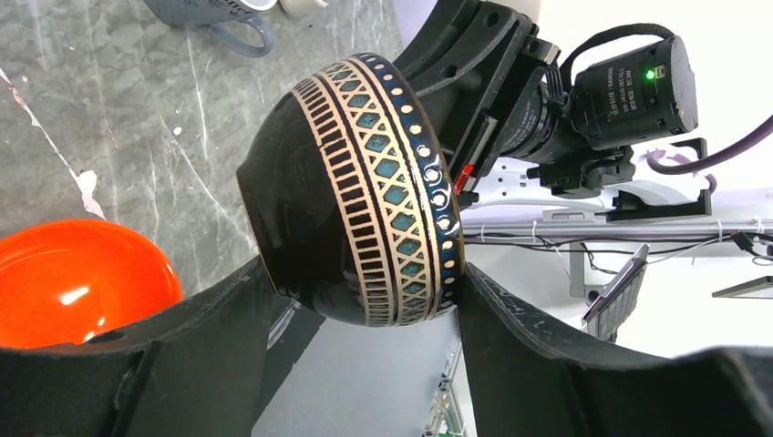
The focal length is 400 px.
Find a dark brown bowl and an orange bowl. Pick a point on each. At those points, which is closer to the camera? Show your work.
Dark brown bowl: at (342, 173), depth: about 11.5 cm
Orange bowl: at (89, 279), depth: about 22.6 cm
Compare the depths: 11.5 < 22.6
Closer: dark brown bowl
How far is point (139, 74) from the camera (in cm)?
28.7
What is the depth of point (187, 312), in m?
0.090
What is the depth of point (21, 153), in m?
0.225
